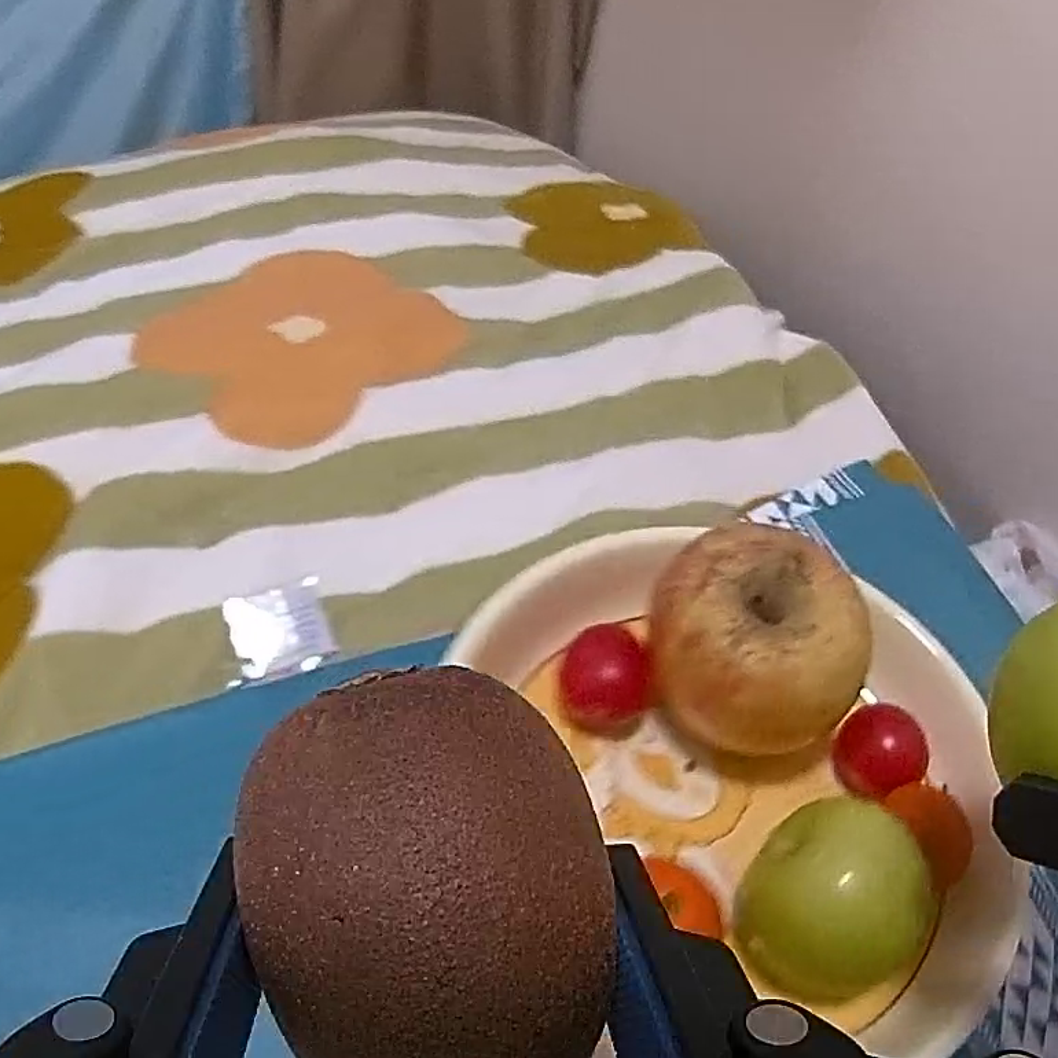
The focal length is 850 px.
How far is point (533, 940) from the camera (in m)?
0.088
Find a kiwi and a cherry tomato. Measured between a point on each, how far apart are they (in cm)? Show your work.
Kiwi: at (419, 856), depth ≈ 8.9 cm
Cherry tomato: at (877, 750), depth ≈ 24.3 cm
Difference in the image plane ≈ 14.3 cm
Depth difference = 24.3 - 8.9 = 15.4 cm
Total distance = √(difference in the image plane² + depth difference²) = √(14.3² + 15.4²) = 21.0 cm
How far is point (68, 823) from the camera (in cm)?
24.8
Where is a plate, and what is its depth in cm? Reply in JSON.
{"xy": [679, 800], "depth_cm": 25.6}
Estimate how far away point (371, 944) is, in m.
0.087
